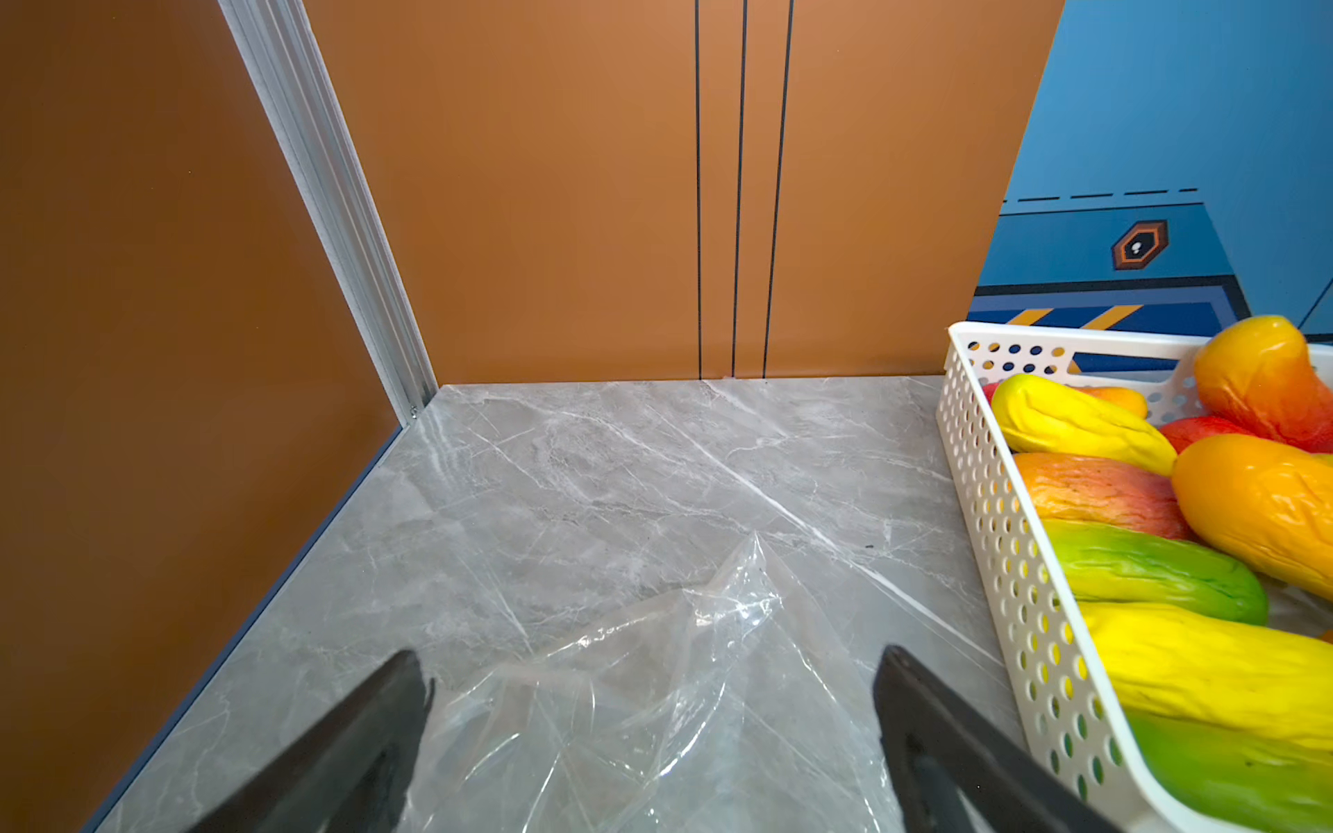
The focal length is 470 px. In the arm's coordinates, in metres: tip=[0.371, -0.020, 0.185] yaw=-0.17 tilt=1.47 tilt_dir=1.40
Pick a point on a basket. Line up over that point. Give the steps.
Basket: at (1080, 741)
Going straight down, the gripper lands: below the picture
Offset right in the picture ≈ 0.166 m
Offset up in the picture ≈ 0.036 m
Picture right, in the arm's axes = (cos(yaw), sin(yaw)) = (cos(-0.17), sin(-0.17)) = (0.986, -0.169)
Picture up, in the arm's axes = (-sin(yaw), cos(yaw)) = (0.169, 0.986)
Move = offset right × picture right + offset up × picture up = 0.166 × (0.986, -0.169) + 0.036 × (0.169, 0.986) = (0.170, 0.007) m
Goal = tip + move = (0.371, -0.020) + (0.170, 0.007) = (0.541, -0.013) m
Length of the move = √(0.170² + 0.007²) = 0.170 m
Lined up before the move (within 0.02 m)? 0.170 ≥ 0.02, so no
